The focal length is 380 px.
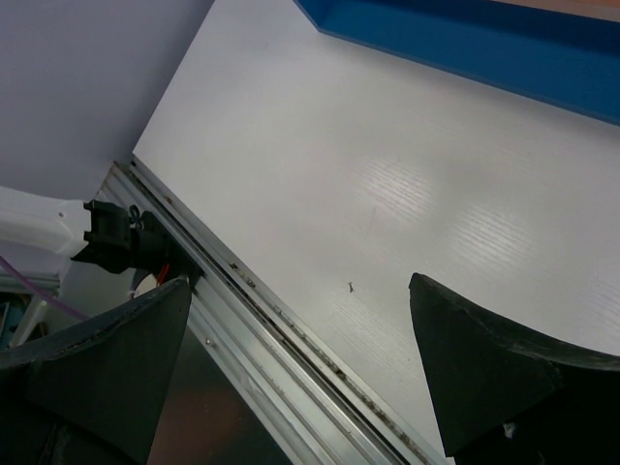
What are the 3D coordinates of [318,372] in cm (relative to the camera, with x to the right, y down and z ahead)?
(0.7, 15.7, 43.8)

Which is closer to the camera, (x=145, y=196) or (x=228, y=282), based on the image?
(x=228, y=282)

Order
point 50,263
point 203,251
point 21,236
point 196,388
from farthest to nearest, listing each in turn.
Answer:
point 50,263 > point 203,251 > point 196,388 > point 21,236

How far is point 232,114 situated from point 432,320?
0.56 meters

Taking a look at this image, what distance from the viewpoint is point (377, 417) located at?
391 millimetres

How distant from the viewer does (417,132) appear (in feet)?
1.42

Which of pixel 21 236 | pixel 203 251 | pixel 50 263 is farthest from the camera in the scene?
pixel 50 263

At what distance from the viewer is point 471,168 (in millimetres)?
393

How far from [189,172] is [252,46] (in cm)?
23.1

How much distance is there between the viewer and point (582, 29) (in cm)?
35.6

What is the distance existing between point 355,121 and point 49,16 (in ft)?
1.73

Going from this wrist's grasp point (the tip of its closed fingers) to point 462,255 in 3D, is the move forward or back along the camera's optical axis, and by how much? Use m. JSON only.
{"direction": "forward", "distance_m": 0.229}

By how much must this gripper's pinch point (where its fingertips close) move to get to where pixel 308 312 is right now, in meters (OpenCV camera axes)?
(0.001, 0.073, 0.310)

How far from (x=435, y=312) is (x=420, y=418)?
30.0 centimetres

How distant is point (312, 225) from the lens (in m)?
0.48

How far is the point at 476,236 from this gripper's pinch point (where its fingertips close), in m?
0.28

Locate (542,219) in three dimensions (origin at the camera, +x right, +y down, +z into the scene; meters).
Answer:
(0.212, -0.015, 0.347)

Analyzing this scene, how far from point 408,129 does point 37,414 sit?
0.43m

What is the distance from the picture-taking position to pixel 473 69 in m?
0.41

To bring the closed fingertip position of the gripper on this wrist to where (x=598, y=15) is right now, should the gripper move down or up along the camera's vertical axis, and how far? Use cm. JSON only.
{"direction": "up", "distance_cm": 16.1}

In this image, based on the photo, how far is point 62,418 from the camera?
0.07 meters

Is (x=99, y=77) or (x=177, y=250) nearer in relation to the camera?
(x=177, y=250)

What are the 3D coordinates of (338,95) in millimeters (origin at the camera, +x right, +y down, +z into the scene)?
(36, -185, 505)

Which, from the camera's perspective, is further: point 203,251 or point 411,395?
point 203,251

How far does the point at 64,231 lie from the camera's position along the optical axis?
47.7 centimetres

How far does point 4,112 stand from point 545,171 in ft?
2.60

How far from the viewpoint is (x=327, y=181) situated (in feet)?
1.59
